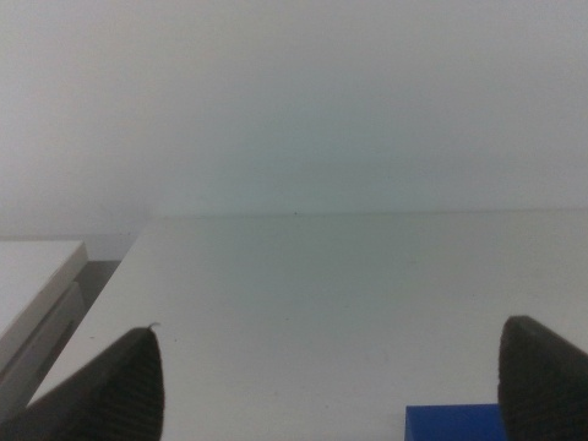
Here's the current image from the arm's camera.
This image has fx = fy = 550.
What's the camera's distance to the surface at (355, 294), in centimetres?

49.9 centimetres

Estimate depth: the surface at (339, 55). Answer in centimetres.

57.4 centimetres

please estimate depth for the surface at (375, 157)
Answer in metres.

0.619 metres

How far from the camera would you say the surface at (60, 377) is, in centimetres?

41.8 centimetres

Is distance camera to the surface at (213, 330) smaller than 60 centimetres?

yes

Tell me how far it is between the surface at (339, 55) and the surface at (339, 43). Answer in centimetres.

1.2 centimetres

